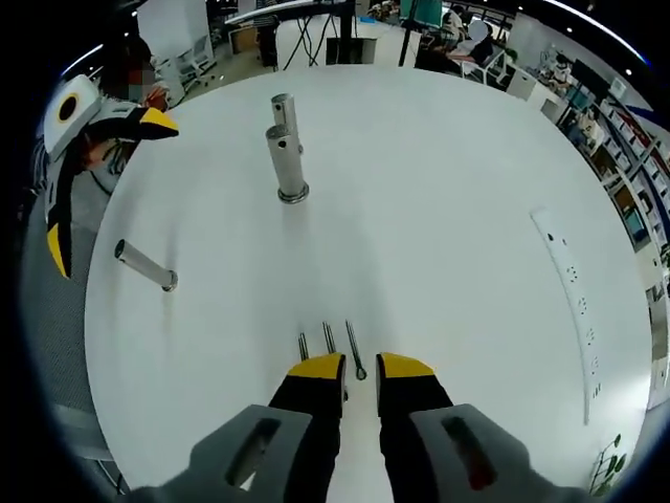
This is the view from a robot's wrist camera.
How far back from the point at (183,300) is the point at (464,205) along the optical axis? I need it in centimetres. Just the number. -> 5.0
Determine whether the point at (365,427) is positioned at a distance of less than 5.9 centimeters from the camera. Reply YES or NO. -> NO
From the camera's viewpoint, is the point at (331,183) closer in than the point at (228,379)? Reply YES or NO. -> NO
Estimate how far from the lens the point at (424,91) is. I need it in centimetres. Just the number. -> 30.4
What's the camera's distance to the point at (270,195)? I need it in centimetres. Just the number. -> 17.9
